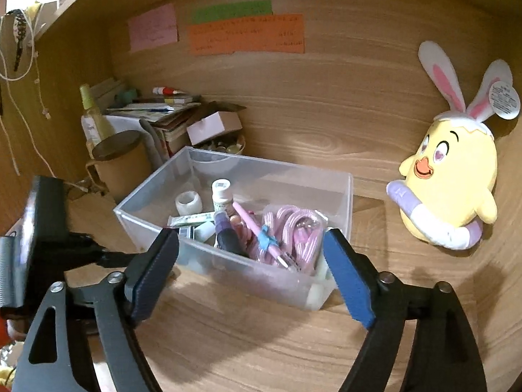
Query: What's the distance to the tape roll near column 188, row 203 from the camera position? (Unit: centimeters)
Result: Somewhere near 33.1 cm.
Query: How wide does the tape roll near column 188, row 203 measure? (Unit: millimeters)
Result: About 38 mm.
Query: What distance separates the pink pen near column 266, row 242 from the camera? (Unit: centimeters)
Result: Close to 22.7 cm.
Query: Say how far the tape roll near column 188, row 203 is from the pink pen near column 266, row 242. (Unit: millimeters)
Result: About 155 mm apart.
